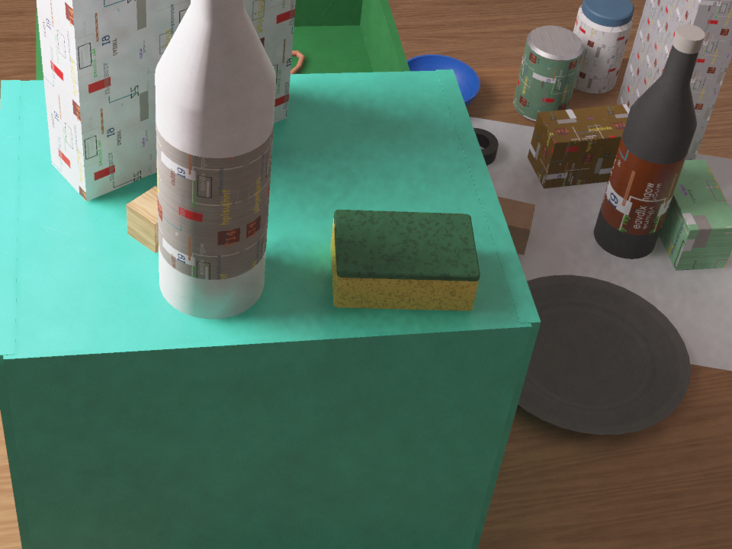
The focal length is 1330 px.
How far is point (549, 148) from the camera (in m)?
1.634
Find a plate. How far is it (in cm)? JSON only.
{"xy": [601, 358], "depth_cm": 146.8}
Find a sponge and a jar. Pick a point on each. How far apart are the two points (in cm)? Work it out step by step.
Sponge: at (403, 260), depth ≈ 95.0 cm
Jar: at (601, 43), depth ≈ 175.1 cm
Difference in the image plane ≈ 41.0 cm
Depth difference = 175.1 - 95.0 = 80.1 cm
Total distance = √(difference in the image plane² + depth difference²) = √(41.0² + 80.1²) = 90.0 cm
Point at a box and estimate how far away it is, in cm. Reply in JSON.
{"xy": [698, 221], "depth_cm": 154.9}
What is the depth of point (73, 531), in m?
1.057
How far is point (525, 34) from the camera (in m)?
3.176
